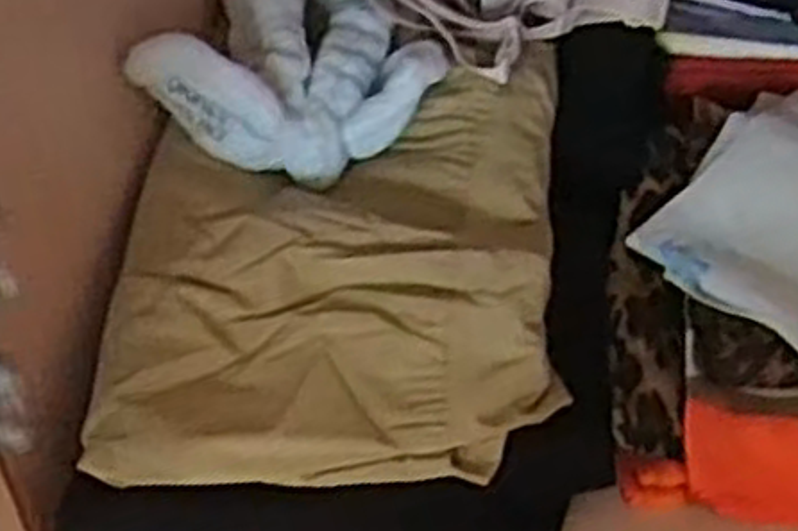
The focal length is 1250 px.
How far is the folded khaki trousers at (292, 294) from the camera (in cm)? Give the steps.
Endpoints: (88, 399), (571, 399)
Real size ≈ 24.8 cm
Size in the image = 571 − 88 = 483 px
Depth = focal length × real size / size in the image = 1250 × 24.8 / 483 = 64.2 cm
